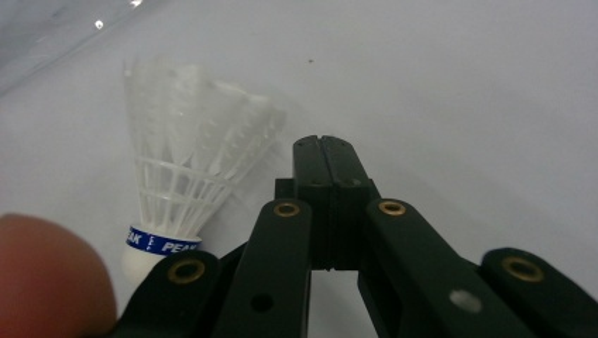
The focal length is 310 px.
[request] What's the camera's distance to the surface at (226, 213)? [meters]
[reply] 0.131 m
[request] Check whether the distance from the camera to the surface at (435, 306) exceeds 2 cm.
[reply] yes
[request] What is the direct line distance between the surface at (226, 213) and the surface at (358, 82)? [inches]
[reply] 3.7 in
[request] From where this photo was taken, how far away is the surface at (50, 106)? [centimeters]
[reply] 16.8 cm
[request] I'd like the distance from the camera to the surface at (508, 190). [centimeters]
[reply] 13.0 cm
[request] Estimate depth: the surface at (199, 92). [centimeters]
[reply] 12.9 cm
